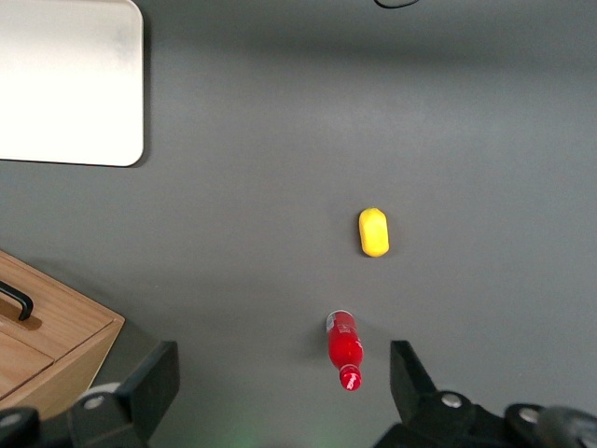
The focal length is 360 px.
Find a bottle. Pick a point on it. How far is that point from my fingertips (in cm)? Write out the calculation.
Where the fingertips would meet: pixel (280, 347), depth ≈ 15.5 cm
Bottle: pixel (345, 347), depth ≈ 52.8 cm
Ahead = object depth − fingertip depth = 52.8 − 15.5 = 37.3 cm
Right of the fingertips ≈ 7.2 cm
Down from the fingertips ≈ 12.8 cm
Straight-line distance = √(ahead² + right² + down²) = √(37.3² + 7.2² + 12.8²) = 40.1 cm
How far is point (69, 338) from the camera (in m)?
0.54
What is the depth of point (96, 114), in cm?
60.4
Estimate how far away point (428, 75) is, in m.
0.59
